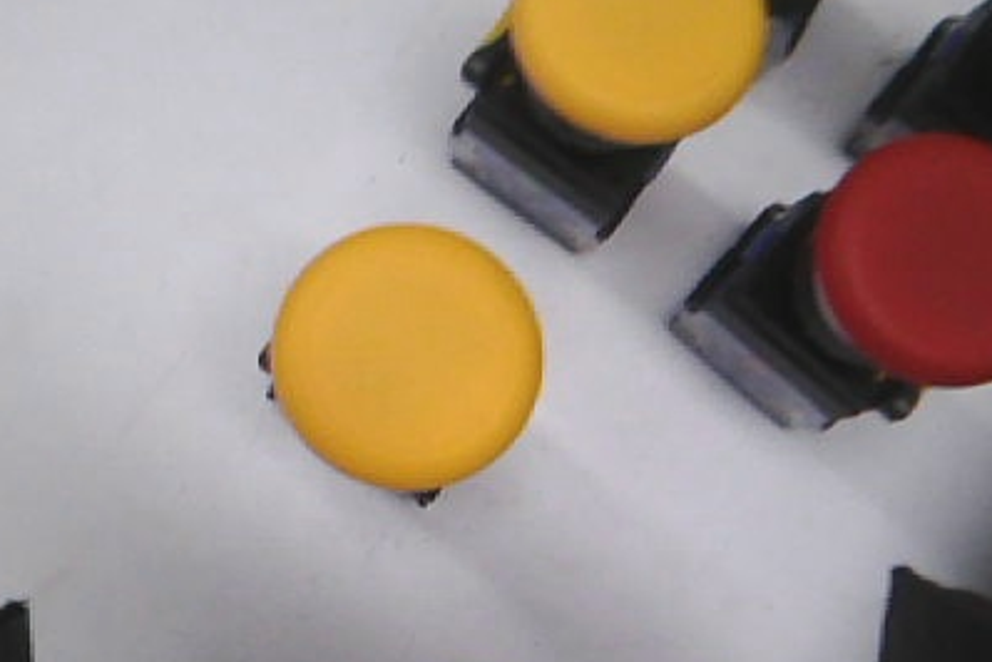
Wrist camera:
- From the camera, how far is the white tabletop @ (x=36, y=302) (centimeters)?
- Approximately 24.3 centimeters
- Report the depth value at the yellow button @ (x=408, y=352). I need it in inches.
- Approximately 6.8 inches
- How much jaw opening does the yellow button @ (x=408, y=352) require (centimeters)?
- Approximately 3.8 centimeters
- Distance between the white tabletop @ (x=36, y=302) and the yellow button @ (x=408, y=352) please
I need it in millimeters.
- Approximately 104 millimeters
